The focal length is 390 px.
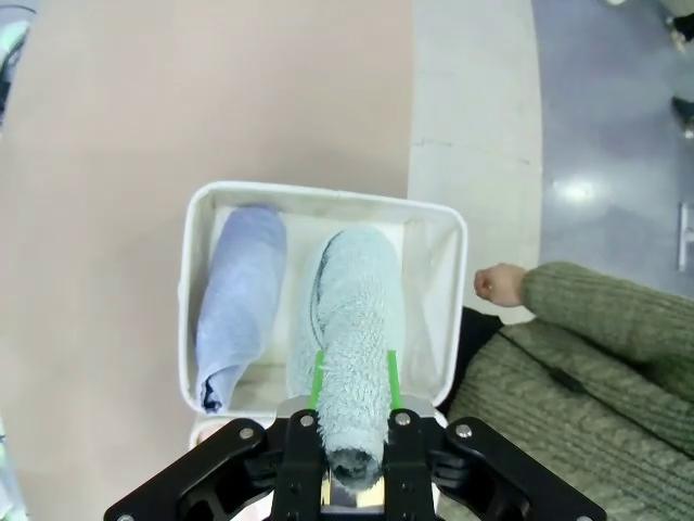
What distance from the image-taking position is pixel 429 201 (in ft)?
4.836

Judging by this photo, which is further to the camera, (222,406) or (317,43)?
(317,43)

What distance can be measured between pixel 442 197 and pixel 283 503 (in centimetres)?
150.4

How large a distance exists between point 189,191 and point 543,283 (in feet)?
1.646

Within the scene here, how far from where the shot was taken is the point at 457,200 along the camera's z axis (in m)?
1.509

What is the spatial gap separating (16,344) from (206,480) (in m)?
0.522

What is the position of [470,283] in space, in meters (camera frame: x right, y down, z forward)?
(0.502, 0.061, 1.572)

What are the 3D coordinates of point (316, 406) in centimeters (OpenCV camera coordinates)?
(-1.0, 4.1, 11.3)

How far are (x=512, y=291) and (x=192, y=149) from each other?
51.3 cm

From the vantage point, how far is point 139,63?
422 mm

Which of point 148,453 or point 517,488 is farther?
point 148,453

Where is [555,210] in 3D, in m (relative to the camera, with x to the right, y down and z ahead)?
(0.985, -0.279, 1.680)

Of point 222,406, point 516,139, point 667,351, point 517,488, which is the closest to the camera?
point 517,488

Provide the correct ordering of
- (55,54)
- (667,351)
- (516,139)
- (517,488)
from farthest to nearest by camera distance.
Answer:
(516,139) > (55,54) > (667,351) > (517,488)

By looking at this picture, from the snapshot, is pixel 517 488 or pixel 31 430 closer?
pixel 517 488

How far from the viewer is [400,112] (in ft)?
1.718

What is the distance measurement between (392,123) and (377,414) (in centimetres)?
48.2

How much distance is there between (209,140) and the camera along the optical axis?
0.457 meters

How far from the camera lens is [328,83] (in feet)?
1.618

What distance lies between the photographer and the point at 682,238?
2054 millimetres

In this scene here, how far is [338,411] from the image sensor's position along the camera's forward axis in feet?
0.355

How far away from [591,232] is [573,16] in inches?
51.17

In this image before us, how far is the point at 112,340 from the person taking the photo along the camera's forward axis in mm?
435
